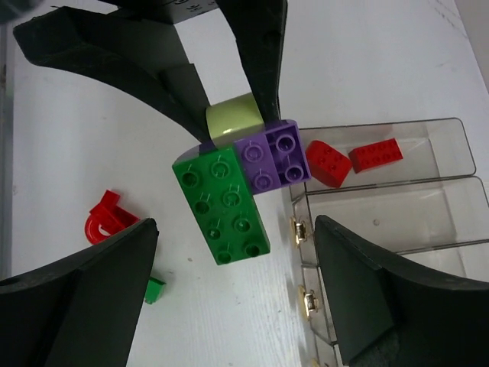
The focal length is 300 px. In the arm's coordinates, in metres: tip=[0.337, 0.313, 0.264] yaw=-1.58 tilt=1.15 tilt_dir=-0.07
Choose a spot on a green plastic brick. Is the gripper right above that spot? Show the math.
Green plastic brick: at (211, 179)
Where the gripper would land: (234, 227)
Error right in the image ≈ -0.012 m
Error up in the image ≈ 0.021 m
Image right, in the arm's axes = (cos(yaw), sin(yaw)) = (cos(-1.58), sin(-1.58)) = (-0.009, -1.000)
Image up, in the arm's axes = (-sin(yaw), cos(yaw)) = (1.000, -0.009)
Move = error right × image right + error up × image up = -0.012 × (-0.009, -1.000) + 0.021 × (1.000, -0.009) = (0.021, 0.012) m
Goal = tip + move = (0.337, 0.313) + (0.021, 0.012) = (0.358, 0.325) m
Distance to move = √(0.021² + 0.012²) = 0.024 m
Lined up (within 0.02 m)? 0.024 ≥ 0.02, so no
